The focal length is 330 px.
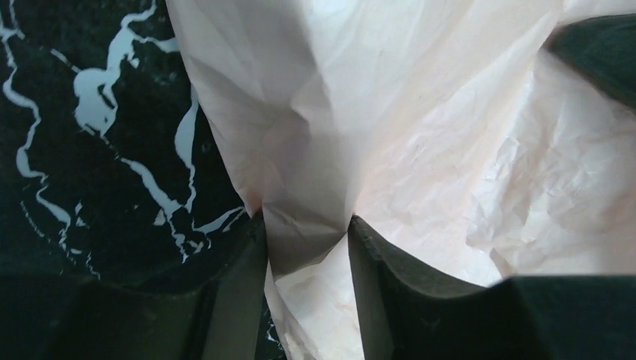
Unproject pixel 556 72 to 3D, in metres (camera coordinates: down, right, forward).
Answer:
(-0.052, 0.115, 0.151)

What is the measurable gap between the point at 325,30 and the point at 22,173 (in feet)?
0.35

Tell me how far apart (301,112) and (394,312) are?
0.07 m

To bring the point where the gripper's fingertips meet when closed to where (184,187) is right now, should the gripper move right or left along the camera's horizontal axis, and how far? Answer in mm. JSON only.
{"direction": "left", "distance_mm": 47}

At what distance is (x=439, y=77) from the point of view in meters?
0.13

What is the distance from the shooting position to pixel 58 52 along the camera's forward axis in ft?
0.29

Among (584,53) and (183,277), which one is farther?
(584,53)

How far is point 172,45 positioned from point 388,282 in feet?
0.30

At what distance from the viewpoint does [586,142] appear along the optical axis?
0.17 m

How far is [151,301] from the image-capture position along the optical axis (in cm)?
4.5

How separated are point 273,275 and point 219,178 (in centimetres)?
5.4

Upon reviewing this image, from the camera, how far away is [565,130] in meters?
0.16

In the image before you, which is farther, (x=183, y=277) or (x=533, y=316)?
(x=183, y=277)

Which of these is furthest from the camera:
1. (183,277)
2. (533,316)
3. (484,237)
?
(484,237)

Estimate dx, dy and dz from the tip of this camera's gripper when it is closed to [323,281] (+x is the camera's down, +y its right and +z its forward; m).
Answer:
(0.032, 0.008, 0.014)

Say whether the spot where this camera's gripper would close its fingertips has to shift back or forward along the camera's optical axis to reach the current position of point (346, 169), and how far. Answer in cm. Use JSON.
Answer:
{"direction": "back", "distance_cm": 2.3}

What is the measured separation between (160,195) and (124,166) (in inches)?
0.67

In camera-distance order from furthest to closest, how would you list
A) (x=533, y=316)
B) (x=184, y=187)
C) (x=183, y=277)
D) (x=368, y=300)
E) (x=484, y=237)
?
(x=484, y=237), (x=184, y=187), (x=368, y=300), (x=183, y=277), (x=533, y=316)

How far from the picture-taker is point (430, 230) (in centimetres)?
17.7

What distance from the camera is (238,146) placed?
0.12m

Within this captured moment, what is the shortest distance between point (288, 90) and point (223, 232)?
0.07 metres

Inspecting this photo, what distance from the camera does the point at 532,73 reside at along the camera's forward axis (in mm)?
151

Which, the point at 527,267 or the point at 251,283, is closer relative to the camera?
the point at 251,283

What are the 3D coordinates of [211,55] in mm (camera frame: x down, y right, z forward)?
(-40, -31, 101)

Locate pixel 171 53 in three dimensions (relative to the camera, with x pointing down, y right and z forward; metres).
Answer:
(-0.040, -0.044, 0.100)

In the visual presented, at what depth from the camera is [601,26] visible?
0.14m

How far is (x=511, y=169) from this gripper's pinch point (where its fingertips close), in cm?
11.5
